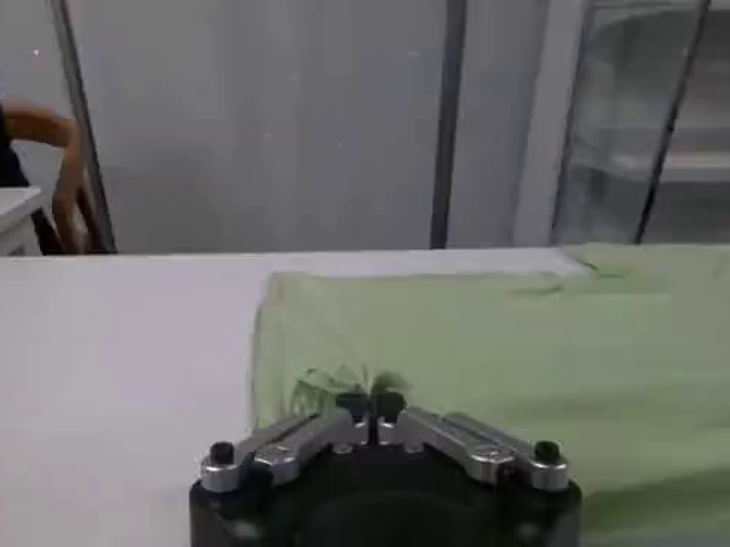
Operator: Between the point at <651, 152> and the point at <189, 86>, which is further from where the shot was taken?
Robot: The point at <189, 86>.
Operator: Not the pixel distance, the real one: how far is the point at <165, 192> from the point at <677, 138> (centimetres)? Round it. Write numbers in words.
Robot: One hundred sixty-four centimetres.
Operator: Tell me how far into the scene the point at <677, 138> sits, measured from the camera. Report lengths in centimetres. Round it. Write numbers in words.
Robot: One hundred forty-six centimetres.
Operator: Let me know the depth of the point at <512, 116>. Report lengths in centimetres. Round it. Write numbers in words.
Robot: One hundred seventy-three centimetres.
